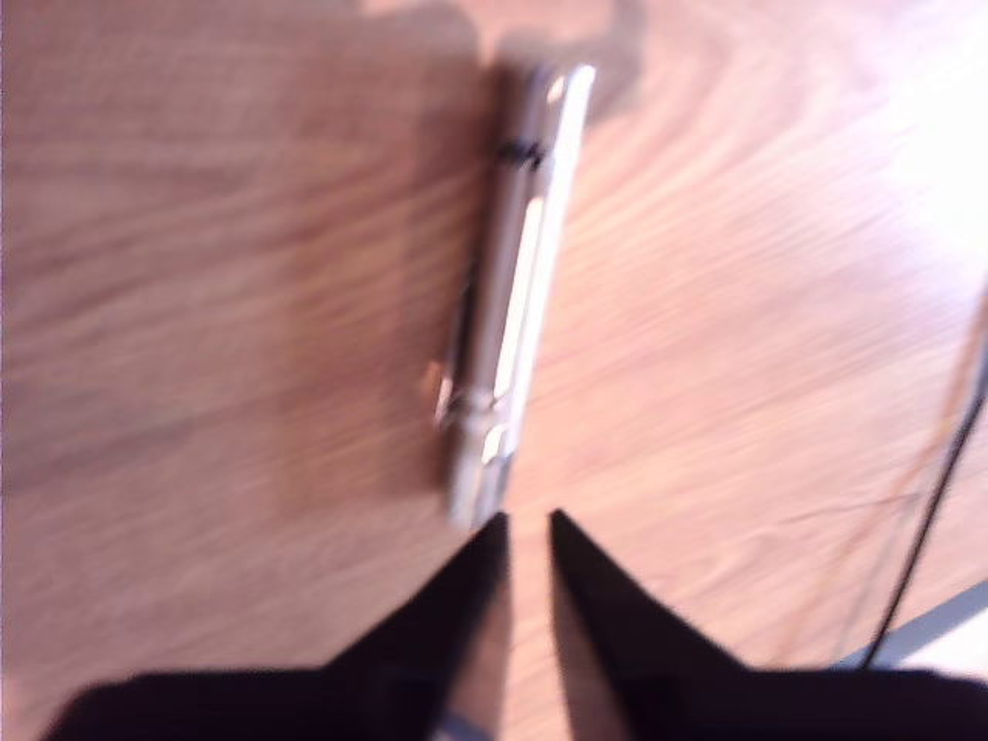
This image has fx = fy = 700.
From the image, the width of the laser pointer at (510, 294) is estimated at 0.8 inches.
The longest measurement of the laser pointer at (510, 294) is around 4.7 inches.
